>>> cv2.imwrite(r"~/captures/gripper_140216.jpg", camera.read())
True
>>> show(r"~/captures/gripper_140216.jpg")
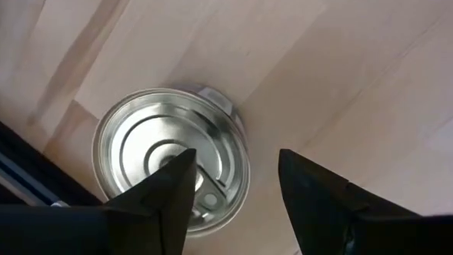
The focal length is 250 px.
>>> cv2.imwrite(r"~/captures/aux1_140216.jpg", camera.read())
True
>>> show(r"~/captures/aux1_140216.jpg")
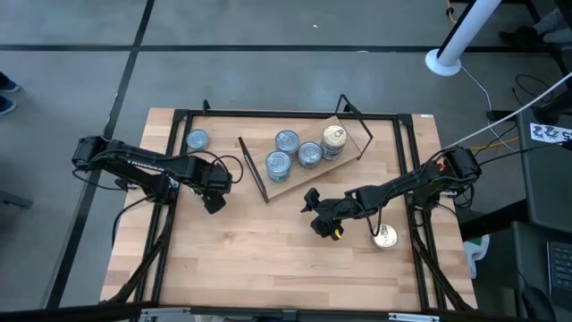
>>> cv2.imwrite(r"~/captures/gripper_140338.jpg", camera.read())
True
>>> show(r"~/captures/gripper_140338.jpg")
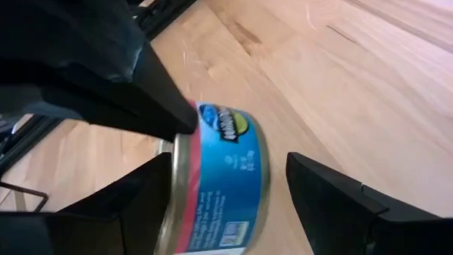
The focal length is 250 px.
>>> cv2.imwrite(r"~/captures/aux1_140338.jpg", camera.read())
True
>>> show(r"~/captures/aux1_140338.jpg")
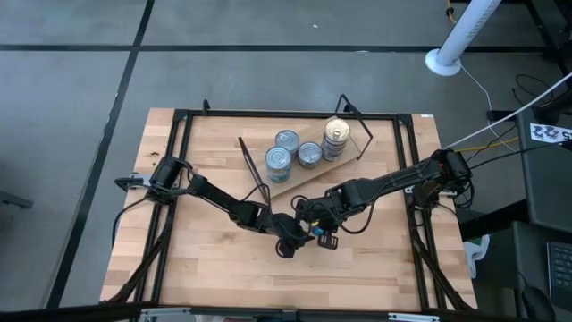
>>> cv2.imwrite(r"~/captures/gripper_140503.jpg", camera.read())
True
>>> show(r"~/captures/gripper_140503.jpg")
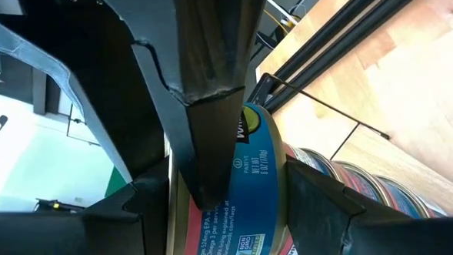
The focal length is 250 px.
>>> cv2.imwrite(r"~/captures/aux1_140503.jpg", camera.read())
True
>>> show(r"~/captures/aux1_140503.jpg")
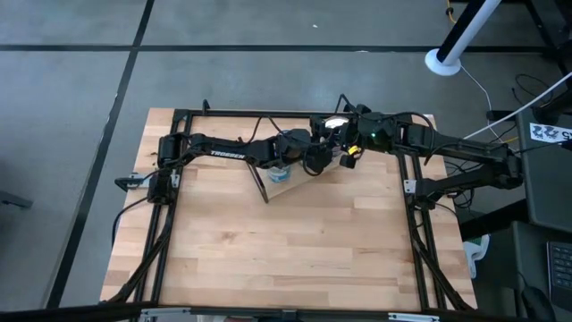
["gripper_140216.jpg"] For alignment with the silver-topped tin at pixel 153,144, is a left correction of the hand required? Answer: Yep
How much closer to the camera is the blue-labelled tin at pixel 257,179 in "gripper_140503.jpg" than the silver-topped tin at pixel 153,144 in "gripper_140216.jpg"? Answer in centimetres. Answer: 3.3
